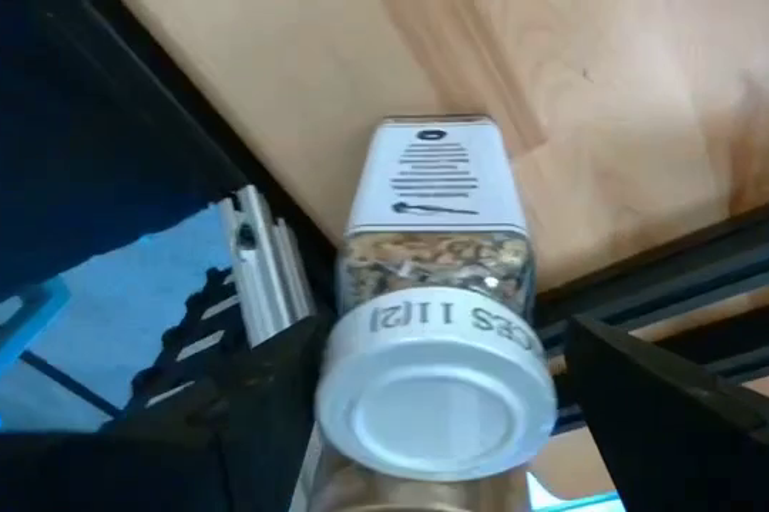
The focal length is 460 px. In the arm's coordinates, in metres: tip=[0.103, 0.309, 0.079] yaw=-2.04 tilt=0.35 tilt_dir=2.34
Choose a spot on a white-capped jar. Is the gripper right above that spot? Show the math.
White-capped jar: at (435, 342)
Where the gripper would land: (455, 331)
Offset right in the picture ≈ -0.003 m
Offset up in the picture ≈ 0.022 m, after correcting for the viewing angle (in raw pixels, the point is below the landing spot)
Picture right, in the arm's axes = (cos(yaw), sin(yaw)) = (cos(-2.04), sin(-2.04)) = (-0.452, -0.892)
Picture up, in the arm's axes = (-sin(yaw), cos(yaw)) = (0.892, -0.452)
Move = offset right · picture right + offset up · picture up = -0.003 · (-0.452, -0.892) + 0.022 · (0.892, -0.452) = (0.021, -0.007) m
Target = tip + move = (0.103, 0.309) + (0.021, -0.007) = (0.124, 0.302) m
Length of the move = √(0.021² + (-0.007)²) = 0.022 m
Lined up (within 0.02 m)? 0.022 ≥ 0.02, so no
